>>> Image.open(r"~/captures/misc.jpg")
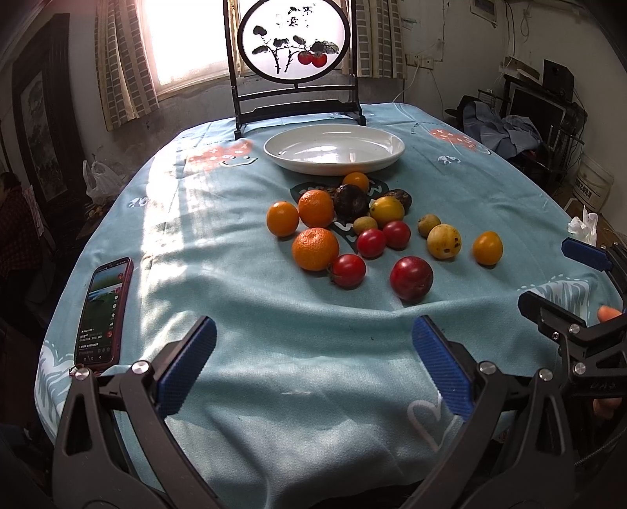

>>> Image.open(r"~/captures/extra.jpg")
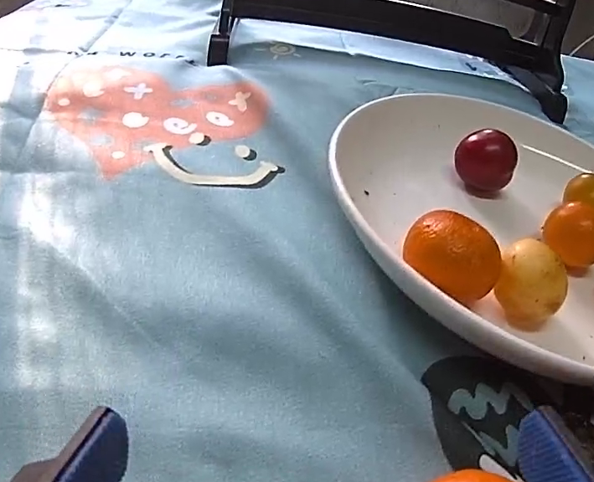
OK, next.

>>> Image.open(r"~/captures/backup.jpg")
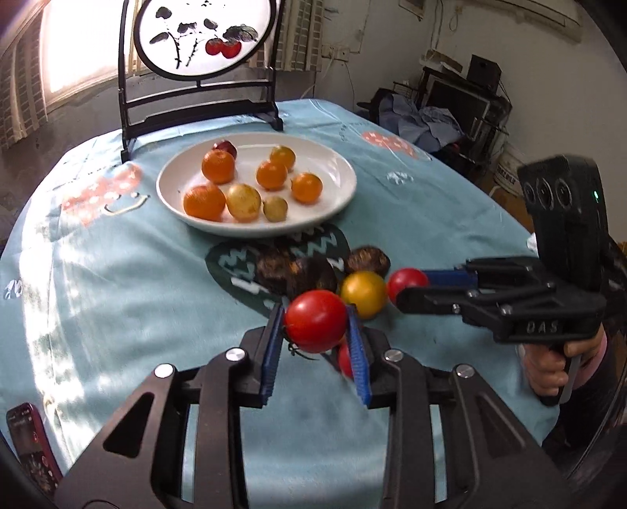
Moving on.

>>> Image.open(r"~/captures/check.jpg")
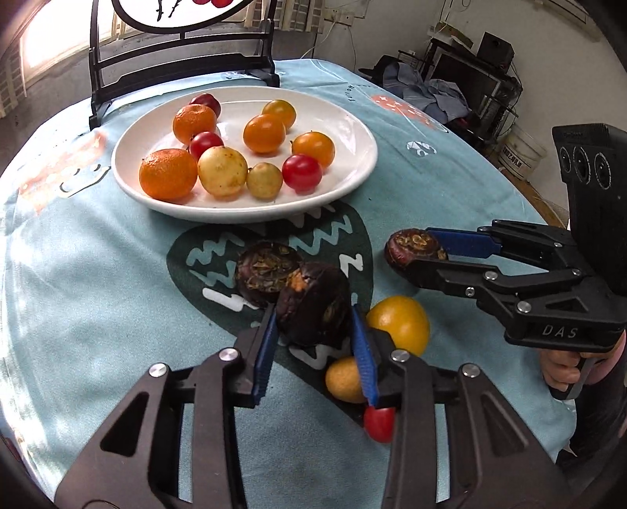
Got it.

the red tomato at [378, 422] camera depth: 3.5 inches
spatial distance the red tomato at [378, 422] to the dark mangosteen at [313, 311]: 2.5 inches
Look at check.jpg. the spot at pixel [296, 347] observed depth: 4.9 inches
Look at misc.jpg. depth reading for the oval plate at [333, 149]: 17.6 inches
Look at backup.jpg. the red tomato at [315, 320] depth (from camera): 4.0 inches
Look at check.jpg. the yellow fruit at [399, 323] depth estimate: 4.2 inches
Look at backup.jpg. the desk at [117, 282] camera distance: 6.8 inches
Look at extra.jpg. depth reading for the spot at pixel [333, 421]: 7.2 inches
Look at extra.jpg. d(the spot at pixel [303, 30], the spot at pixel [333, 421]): 17.9 inches
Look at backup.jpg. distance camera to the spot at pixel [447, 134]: 37.8 inches
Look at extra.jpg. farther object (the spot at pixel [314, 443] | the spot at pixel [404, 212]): the spot at pixel [404, 212]
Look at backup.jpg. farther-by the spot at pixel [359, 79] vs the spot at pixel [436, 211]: 33.4 inches
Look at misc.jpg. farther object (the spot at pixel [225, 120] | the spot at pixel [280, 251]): the spot at pixel [225, 120]
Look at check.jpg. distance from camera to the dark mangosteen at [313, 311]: 4.2 inches
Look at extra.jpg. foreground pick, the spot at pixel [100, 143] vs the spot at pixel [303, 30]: the spot at pixel [100, 143]
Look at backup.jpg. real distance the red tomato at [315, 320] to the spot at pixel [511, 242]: 15.8 inches
